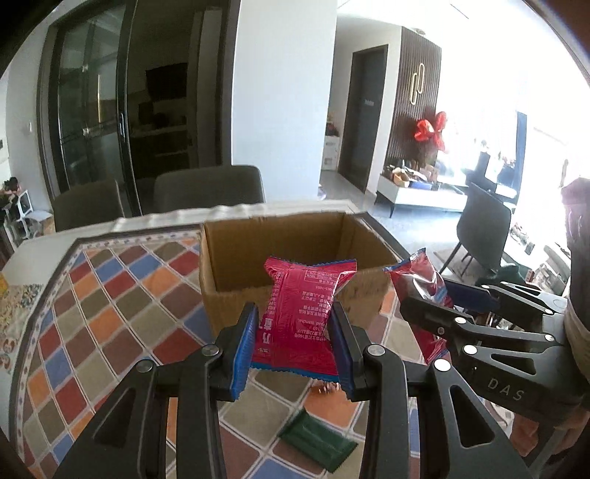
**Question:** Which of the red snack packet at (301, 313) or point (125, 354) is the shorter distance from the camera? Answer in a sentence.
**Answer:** The red snack packet at (301, 313) is in front.

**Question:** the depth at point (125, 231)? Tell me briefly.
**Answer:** About 534 mm from the camera.

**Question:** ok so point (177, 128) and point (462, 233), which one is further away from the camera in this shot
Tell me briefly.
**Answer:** Looks like point (177, 128).

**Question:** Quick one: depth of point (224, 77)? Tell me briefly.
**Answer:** Roughly 954 mm from the viewpoint.

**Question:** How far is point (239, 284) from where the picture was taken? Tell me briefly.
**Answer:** Roughly 382 mm from the viewpoint.

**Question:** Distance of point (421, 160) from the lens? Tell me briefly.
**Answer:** Looks like 2272 mm.

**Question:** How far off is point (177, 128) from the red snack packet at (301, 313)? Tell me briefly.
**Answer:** Just about 3339 mm.

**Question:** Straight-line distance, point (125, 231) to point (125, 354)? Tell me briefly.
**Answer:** Looks like 419 mm.

